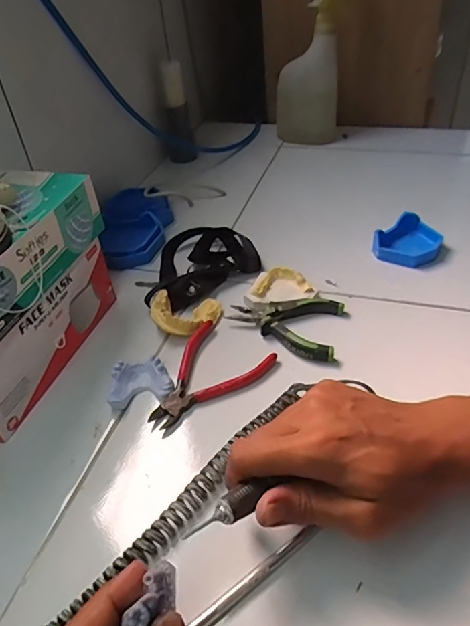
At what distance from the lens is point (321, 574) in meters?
0.30

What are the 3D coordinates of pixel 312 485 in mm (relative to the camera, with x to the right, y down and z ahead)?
(47, 105, 284)

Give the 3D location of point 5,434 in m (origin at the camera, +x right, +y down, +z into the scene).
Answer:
(-0.194, 0.102, 0.391)

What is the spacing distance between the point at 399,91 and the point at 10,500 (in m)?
0.82

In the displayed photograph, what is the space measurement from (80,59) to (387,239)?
0.42 meters

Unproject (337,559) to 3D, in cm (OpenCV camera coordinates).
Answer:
(6.7, 16.0, 30.5)

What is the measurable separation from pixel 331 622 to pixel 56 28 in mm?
607

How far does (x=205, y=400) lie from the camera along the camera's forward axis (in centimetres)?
40.8

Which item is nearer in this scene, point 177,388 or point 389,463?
point 389,463

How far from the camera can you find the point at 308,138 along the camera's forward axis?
813mm

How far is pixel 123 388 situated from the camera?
16.37 inches

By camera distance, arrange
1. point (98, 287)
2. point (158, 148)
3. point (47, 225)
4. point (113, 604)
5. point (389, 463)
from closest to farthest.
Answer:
point (113, 604), point (389, 463), point (47, 225), point (98, 287), point (158, 148)

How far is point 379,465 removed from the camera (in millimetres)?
275

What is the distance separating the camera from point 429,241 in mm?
553

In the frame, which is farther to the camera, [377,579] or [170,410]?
[170,410]

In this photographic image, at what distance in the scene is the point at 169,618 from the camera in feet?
0.75

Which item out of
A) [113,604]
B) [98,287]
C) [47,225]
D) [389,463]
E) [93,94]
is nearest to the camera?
[113,604]

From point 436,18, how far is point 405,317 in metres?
0.47

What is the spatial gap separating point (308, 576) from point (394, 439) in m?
0.10

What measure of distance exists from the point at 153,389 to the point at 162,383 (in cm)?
1.4

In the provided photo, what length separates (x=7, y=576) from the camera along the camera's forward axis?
1.419 feet

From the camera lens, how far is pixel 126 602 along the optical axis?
23.2 centimetres

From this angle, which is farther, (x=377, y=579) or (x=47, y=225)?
(x=47, y=225)
